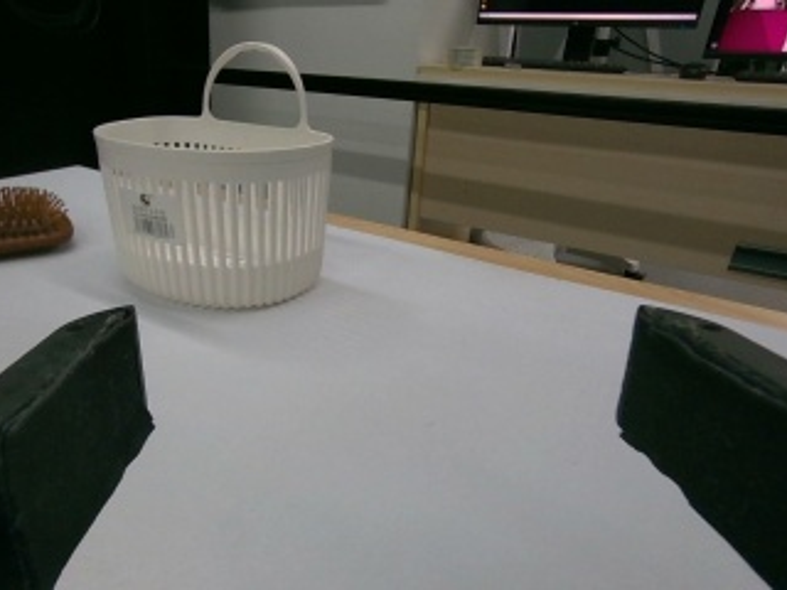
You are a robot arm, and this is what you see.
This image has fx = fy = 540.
Q: Does hugging the left side of the frame give less or more clearance from the cabinet located at (611,173) than hugging the right side?
A: more
Q: Does the part of the cabinet located at (611,173) lie within pixel columns width / 2 to width?
A: yes
